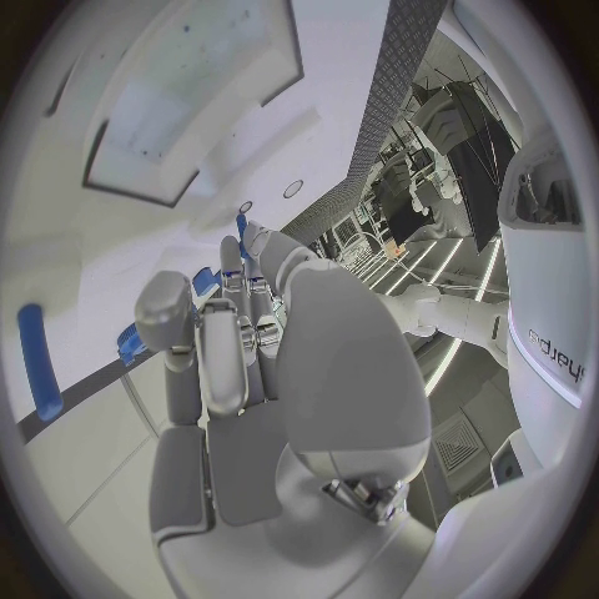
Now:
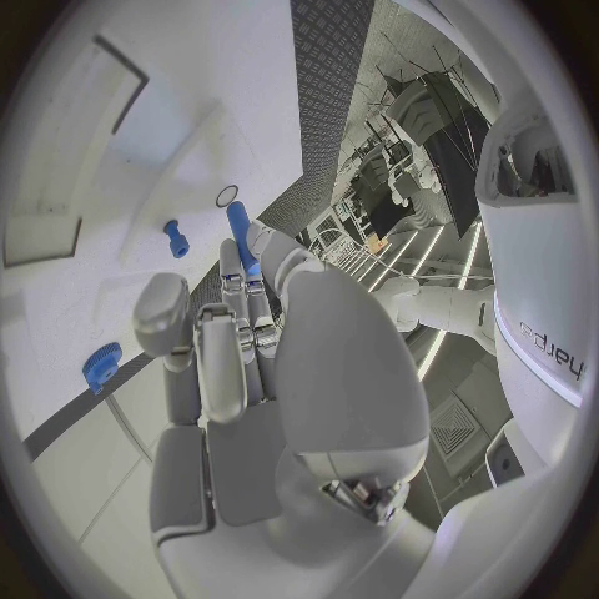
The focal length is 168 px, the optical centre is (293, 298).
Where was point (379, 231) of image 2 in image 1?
[398, 237]
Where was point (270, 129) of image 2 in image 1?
[340, 137]
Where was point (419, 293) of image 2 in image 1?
[439, 301]
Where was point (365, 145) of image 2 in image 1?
[387, 149]
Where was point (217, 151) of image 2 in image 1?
[302, 148]
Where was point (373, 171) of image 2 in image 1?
[395, 177]
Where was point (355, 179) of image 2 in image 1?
[375, 182]
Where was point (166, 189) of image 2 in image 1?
[257, 170]
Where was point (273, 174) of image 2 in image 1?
[329, 175]
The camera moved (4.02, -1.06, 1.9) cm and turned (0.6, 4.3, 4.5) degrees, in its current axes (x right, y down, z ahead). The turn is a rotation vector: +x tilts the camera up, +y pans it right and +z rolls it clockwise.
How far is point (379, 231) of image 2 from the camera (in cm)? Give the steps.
Same point in image 1: (398, 237)
Lens distortion: too large to triangulate
Depth by eye: about 253.3 cm
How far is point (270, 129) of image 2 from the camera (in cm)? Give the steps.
Same point in image 1: (340, 137)
Lens distortion: too large to triangulate
Depth by eye: about 10.1 cm
